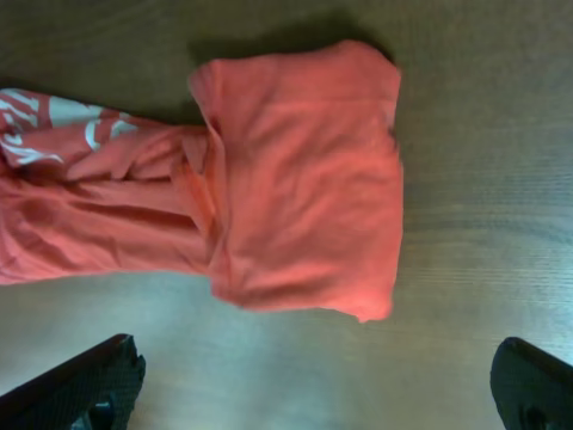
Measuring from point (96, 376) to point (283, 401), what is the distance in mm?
329

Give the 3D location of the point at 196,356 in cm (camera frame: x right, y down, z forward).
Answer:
(-9.1, 14.4, 40.3)

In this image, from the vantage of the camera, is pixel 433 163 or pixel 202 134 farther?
pixel 202 134

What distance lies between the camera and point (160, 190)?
0.29 m

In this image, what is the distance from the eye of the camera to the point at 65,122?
32.8cm

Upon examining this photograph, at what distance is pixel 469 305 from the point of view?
24.8 cm

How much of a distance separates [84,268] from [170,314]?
0.09 meters

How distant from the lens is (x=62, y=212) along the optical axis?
0.36m

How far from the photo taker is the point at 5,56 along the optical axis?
0.34 meters

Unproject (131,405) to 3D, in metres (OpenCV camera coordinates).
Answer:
(-0.037, 0.046, 0.096)

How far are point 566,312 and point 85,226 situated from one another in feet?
1.23

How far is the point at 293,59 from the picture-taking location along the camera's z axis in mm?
218

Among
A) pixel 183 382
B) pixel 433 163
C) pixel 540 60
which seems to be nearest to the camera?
pixel 540 60

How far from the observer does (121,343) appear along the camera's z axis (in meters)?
0.09

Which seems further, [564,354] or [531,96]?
[564,354]

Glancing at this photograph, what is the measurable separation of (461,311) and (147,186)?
24.1 centimetres

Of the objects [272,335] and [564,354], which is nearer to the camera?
[564,354]

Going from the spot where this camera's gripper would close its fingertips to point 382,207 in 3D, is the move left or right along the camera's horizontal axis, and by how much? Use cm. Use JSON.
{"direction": "right", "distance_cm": 4.7}

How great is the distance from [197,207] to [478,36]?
0.19 metres

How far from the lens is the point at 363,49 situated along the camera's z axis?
203mm

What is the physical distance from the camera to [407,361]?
289 mm

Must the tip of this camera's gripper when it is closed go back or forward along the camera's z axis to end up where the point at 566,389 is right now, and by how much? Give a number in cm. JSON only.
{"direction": "back", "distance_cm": 3.0}

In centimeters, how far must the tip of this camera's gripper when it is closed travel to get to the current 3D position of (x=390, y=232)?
13.4

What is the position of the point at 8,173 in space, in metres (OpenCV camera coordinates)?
(-0.253, -0.038, 0.373)

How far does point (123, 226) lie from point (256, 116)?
16.6 centimetres

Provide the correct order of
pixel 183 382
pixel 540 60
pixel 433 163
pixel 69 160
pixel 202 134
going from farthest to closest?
pixel 183 382
pixel 69 160
pixel 202 134
pixel 433 163
pixel 540 60

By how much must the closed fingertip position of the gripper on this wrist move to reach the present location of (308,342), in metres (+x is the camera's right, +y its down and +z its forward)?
(0.012, 0.072, 0.231)
